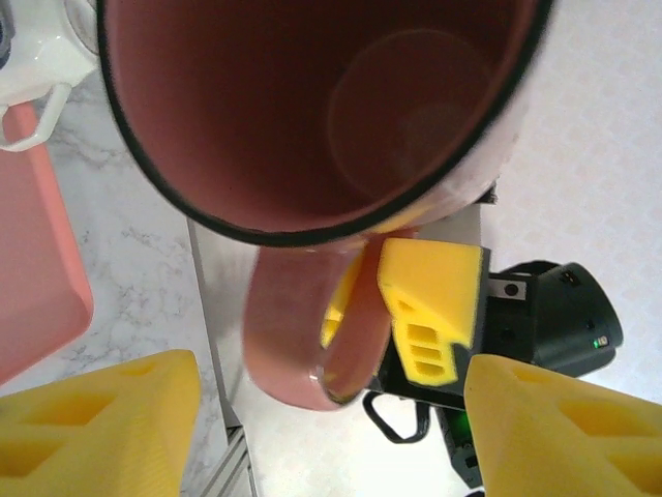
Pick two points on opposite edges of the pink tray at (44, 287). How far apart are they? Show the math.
Physical size ≈ 18.8 cm
Edge pixels: (46, 150), (46, 355)
Apparent size = 355 - 150 = 205 px
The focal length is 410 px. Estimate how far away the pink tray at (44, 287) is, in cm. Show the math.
Distance = focal length * physical size / apparent size = 410 * 18.8 / 205 = 37.6 cm
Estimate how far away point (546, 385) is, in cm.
7.4
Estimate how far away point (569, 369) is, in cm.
24.8
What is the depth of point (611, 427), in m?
0.067
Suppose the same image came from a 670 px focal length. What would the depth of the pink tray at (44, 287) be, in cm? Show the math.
Distance = focal length * physical size / apparent size = 670 * 18.8 / 205 = 61.4 cm
